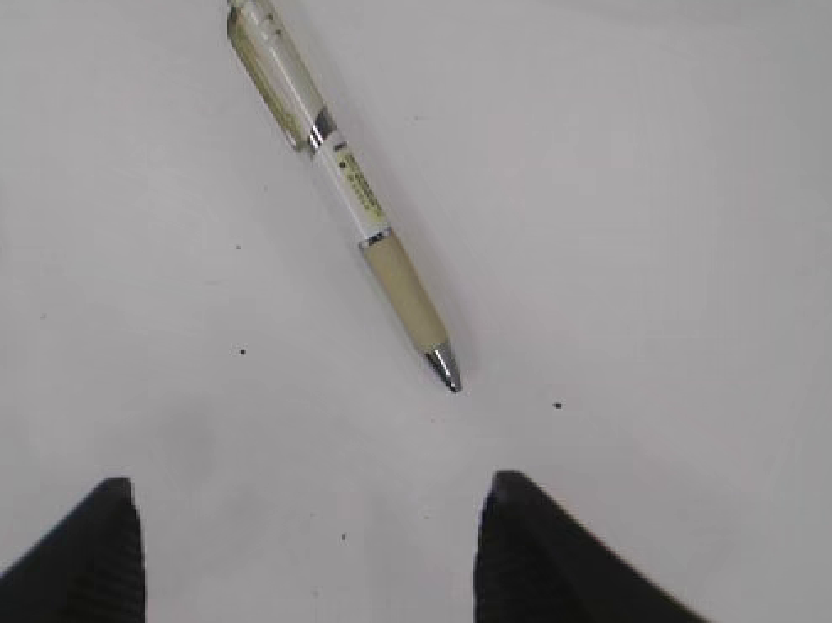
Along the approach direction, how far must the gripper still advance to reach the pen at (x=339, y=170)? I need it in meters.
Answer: Still 0.143 m.
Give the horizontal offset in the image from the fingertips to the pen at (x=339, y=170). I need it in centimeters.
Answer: It's 1.3 cm right.
